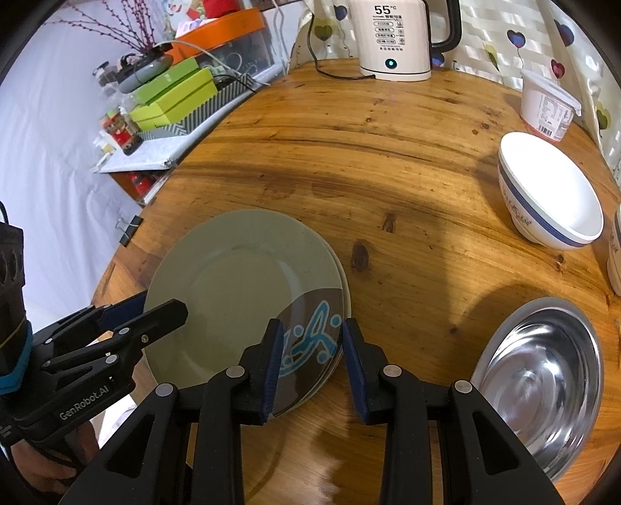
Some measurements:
deeper object, the round wooden counter at (x=388, y=163) vs the point at (x=144, y=129)	the point at (x=144, y=129)
